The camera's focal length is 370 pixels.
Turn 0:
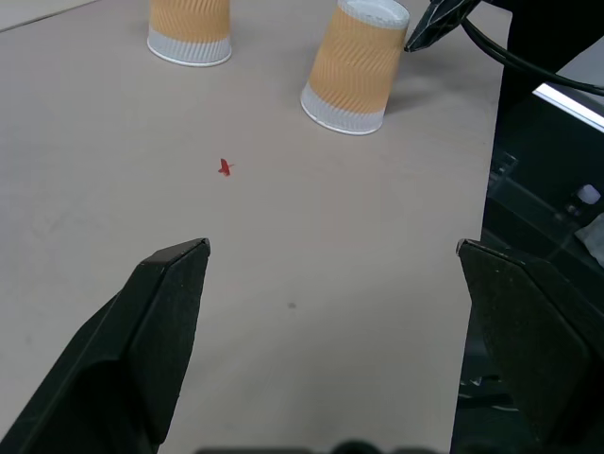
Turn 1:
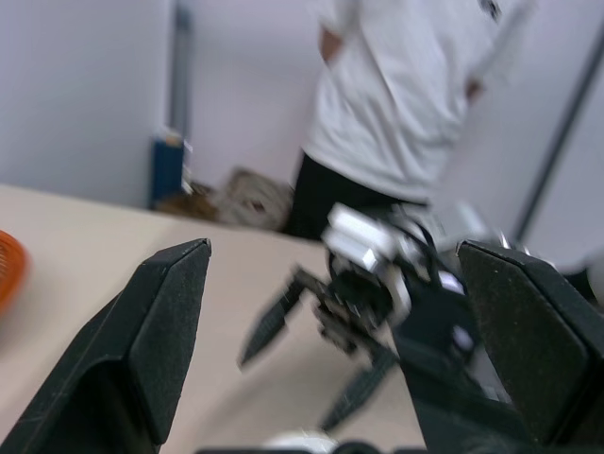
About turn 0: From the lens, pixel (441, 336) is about 18.8 centimeters away.
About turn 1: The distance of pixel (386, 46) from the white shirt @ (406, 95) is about 12.1 centimeters.
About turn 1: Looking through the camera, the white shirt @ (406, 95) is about 88.6 centimeters away.
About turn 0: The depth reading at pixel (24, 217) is 18.4 centimeters.
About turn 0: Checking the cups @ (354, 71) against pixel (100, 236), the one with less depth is pixel (100, 236).
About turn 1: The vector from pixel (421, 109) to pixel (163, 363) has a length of 94.0 centimeters.
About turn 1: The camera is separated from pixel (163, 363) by 6.9 centimeters.
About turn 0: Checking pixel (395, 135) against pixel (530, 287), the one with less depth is pixel (530, 287).
